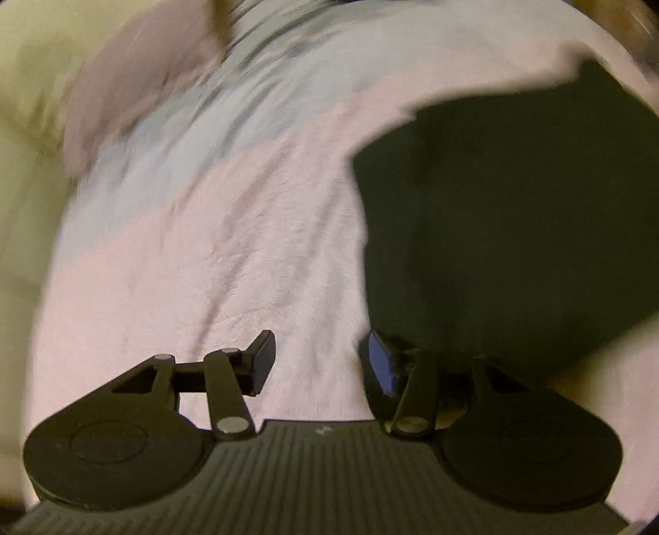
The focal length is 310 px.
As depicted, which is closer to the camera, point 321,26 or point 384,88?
point 384,88

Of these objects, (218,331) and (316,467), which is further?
(218,331)

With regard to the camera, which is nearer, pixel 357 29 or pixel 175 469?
pixel 175 469

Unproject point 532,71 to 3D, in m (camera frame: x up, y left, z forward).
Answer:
(0.245, -0.245, 0.246)

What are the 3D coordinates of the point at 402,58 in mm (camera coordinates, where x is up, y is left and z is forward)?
(294, -99, 332)

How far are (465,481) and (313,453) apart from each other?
31 millimetres

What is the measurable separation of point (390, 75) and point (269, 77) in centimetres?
22.8

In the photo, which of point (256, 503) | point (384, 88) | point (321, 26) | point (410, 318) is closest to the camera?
point (256, 503)

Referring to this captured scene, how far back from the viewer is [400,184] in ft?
0.862

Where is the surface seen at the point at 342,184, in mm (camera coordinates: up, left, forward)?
(88, -12, 293)

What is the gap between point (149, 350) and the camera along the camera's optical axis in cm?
32.1

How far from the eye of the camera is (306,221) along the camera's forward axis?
0.295m

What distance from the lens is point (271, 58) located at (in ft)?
1.535

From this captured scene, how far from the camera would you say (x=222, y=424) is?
0.198 ft

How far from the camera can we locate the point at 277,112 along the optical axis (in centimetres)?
38.9

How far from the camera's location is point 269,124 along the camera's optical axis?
1.260 feet

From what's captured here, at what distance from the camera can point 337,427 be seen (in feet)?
0.204

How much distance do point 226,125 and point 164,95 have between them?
351 millimetres

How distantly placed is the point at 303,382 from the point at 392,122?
27.2cm

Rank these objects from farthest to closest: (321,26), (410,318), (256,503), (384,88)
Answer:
(321,26) > (384,88) > (410,318) > (256,503)

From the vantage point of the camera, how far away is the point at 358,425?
0.206ft

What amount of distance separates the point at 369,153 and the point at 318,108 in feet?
0.415

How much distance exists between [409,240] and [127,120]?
2.572ft
